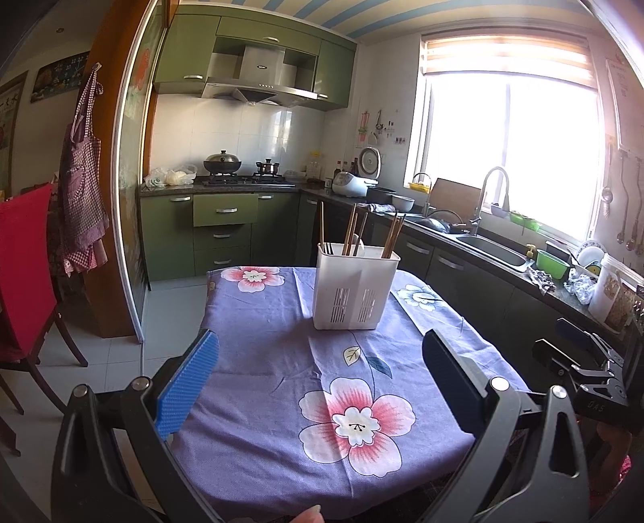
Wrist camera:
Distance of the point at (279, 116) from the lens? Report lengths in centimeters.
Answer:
215.0 cm from the camera.
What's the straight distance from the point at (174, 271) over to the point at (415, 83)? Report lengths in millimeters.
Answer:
Approximately 2419 mm.
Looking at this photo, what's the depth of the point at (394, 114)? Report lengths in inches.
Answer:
The camera is 67.5 in from the point at (394, 114).
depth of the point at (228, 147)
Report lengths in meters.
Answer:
I'd estimate 2.028 m.
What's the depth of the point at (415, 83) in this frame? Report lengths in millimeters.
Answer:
1459 mm, roughly.
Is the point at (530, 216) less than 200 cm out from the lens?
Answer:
yes
